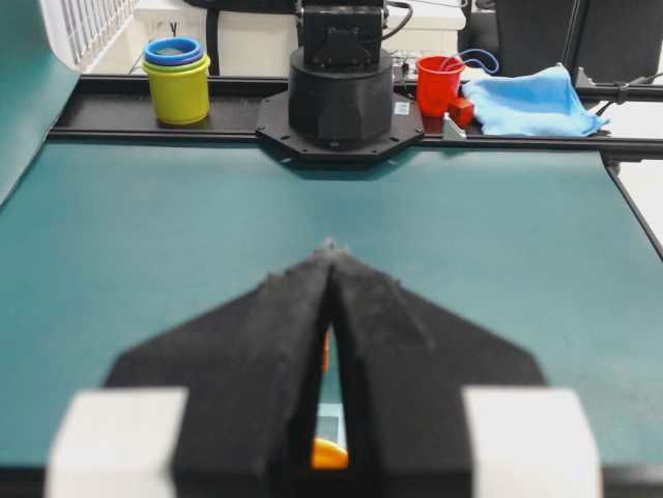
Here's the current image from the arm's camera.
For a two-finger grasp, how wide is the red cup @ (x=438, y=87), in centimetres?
5.1 cm, roughly.

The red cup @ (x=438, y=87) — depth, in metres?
Roughly 0.806 m.

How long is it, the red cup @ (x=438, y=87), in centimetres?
Roughly 7.7 cm.

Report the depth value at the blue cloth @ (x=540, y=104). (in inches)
I'd say 32.8 in.

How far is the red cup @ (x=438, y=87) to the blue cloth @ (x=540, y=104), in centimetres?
It comes to 13.7 cm.

